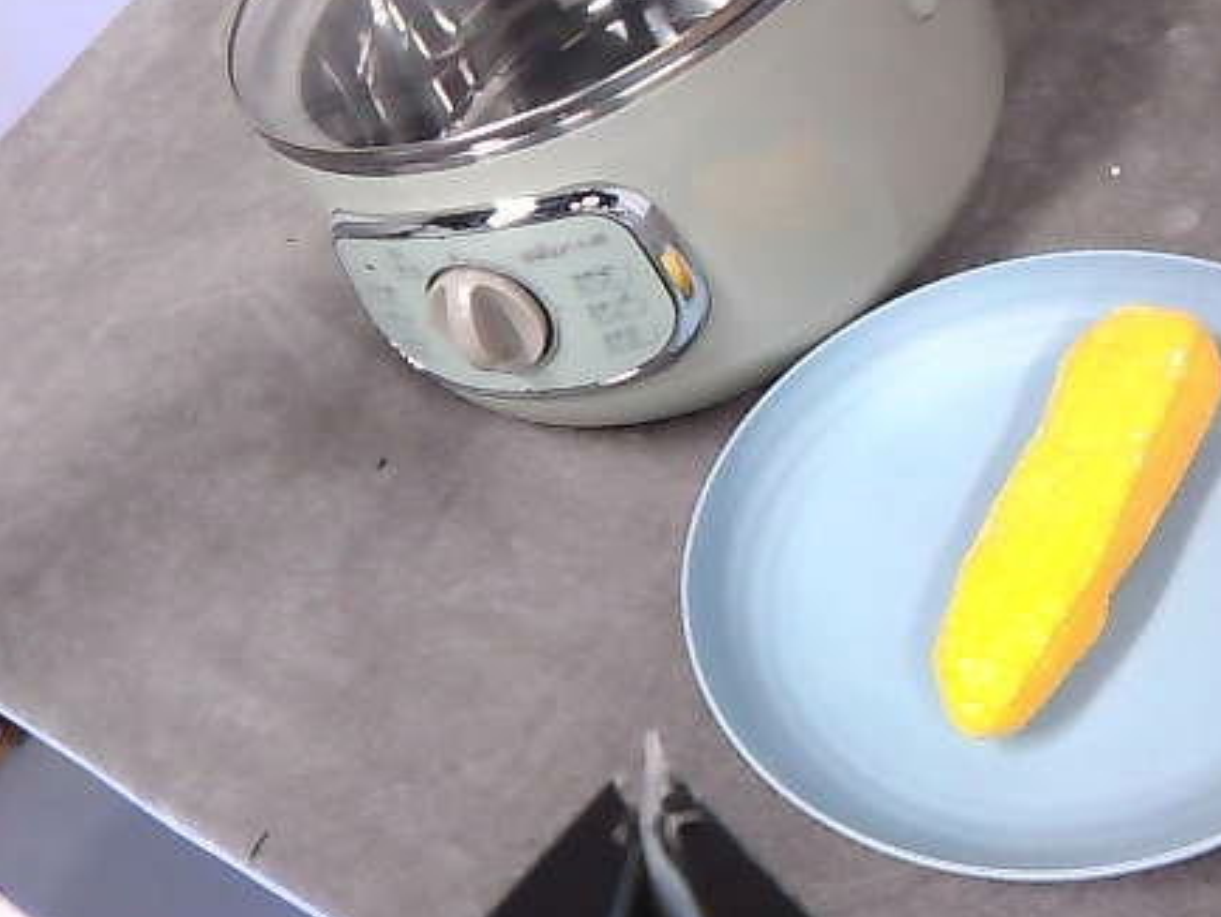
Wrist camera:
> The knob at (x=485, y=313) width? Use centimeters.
3.9 centimeters
